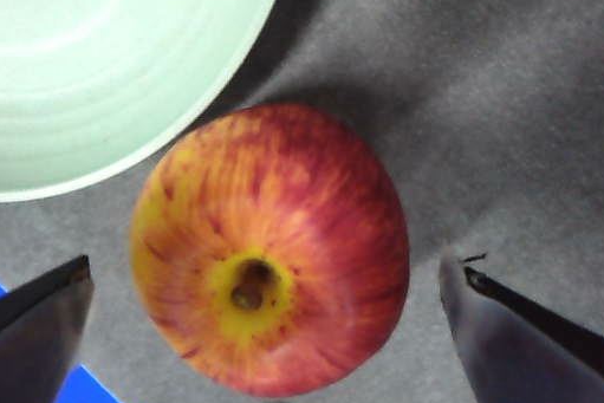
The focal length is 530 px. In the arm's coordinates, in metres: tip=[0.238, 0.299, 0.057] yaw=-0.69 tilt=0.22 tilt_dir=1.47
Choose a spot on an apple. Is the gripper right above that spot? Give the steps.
Apple: pixel (270, 246)
Where the gripper would land: (270, 271)
Gap right in the image ≈ 0.003 m
Gap up in the image ≈ 0.013 m
Image right, in the arm's axes = (cos(yaw), sin(yaw)) = (cos(-0.69), sin(-0.69)) = (0.771, -0.637)
Image up, in the arm's axes = (-sin(yaw), cos(yaw)) = (0.637, 0.771)
Move = gap right × image right + gap up × image up = 0.003 × (0.771, -0.637) + 0.013 × (0.637, 0.771) = (0.011, 0.008) m
Goal = tip + move = (0.238, 0.299) + (0.011, 0.008) = (0.249, 0.307) m
Length of the move = √(0.011² + 0.008²) = 0.014 m
Lined up (within 0.02 m)? 0.014 < 0.02, so yes
